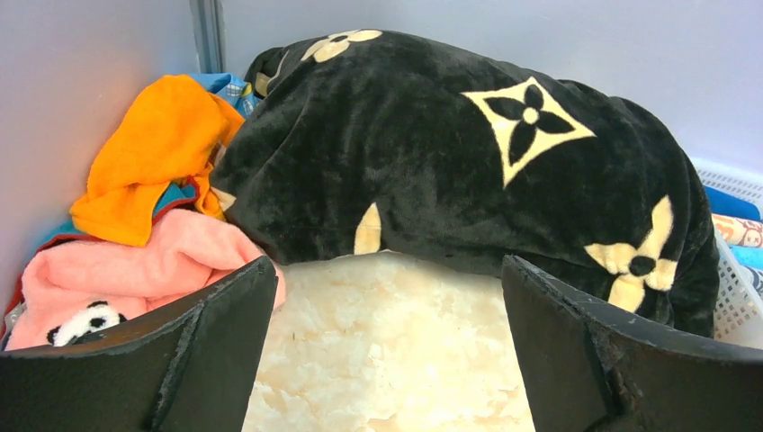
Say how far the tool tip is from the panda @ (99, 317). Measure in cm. 34.6 cm.
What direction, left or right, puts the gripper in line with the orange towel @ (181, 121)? Left.
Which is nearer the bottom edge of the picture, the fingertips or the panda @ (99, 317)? The panda @ (99, 317).
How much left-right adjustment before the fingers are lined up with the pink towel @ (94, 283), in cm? 27.5 cm to the left.
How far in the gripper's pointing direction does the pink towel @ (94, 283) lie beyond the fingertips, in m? 0.102 m.
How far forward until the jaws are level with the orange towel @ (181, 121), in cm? 29.5 cm.
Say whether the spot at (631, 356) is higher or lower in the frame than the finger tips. Lower.
